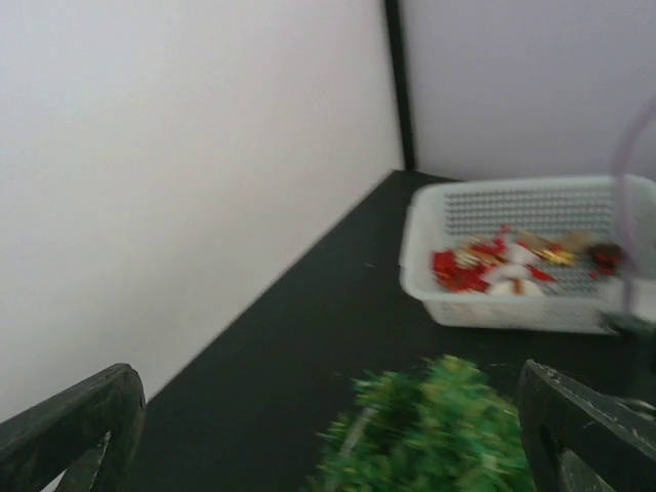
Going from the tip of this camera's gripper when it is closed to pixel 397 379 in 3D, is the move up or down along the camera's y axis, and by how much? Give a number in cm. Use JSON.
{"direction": "down", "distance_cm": 6.1}

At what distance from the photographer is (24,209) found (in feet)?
1.414

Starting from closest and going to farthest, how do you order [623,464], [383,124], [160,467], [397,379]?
[623,464] → [397,379] → [160,467] → [383,124]

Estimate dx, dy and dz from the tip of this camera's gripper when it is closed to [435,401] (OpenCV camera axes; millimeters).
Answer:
(60, 55, 134)

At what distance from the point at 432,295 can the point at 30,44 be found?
1.713 ft

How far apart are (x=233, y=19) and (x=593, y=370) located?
0.667 m

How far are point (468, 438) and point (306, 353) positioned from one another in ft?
1.439

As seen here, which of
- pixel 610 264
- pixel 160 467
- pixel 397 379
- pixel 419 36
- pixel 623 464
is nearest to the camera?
pixel 623 464

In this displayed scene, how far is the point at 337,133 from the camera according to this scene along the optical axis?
0.793m

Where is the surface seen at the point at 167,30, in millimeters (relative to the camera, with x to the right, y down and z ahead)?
(-202, -272, 495)

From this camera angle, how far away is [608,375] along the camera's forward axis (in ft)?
1.605

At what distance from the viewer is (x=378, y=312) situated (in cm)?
64.8

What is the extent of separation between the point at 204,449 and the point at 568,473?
0.552 metres

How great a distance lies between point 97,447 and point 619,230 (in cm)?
74.4

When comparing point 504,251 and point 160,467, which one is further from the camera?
point 504,251

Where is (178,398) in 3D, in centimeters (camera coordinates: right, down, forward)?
(-22.9, 22.8, 60.7)

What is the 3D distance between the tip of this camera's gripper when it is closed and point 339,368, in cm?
50.8

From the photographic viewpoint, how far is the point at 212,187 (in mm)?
607

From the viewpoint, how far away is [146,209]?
0.536 metres

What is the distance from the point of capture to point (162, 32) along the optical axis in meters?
0.491

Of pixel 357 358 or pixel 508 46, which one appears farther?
pixel 508 46

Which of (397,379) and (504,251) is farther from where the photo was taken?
(504,251)

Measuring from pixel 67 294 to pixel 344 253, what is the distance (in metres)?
0.457

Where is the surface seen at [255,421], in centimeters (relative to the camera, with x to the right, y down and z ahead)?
(-10.2, 23.8, 54.9)

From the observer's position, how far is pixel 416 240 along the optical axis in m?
0.614

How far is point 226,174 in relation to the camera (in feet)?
2.031

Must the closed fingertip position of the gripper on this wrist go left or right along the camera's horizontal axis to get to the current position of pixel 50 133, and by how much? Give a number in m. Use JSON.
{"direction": "left", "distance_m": 0.304}
